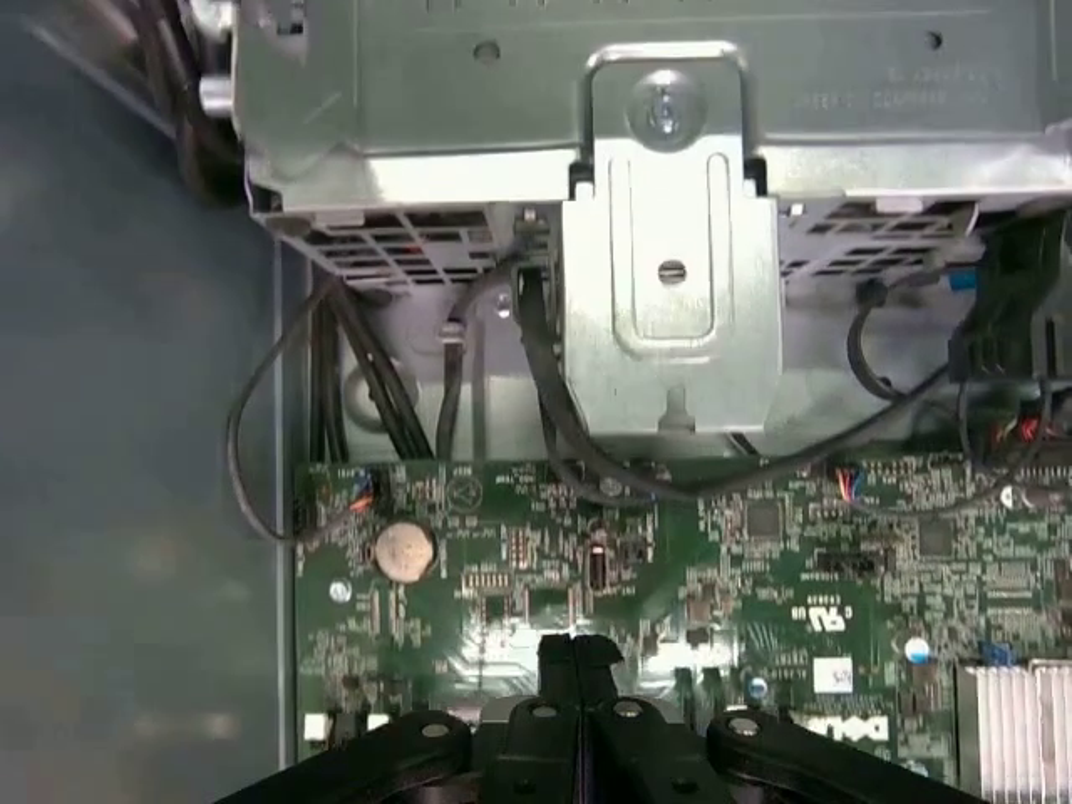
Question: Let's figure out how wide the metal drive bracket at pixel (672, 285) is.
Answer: 48 mm.

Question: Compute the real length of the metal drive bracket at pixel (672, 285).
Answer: 88 mm.

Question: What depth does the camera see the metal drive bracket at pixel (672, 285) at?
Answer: 148 mm.

